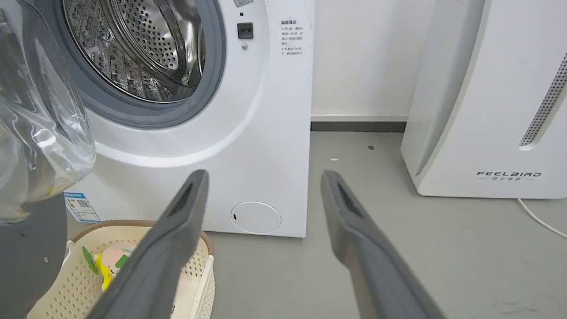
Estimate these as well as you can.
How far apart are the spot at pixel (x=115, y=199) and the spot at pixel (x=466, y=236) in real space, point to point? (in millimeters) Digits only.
832
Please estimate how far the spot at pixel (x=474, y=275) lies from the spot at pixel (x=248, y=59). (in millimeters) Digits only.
629
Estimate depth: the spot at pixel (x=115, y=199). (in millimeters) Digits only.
638
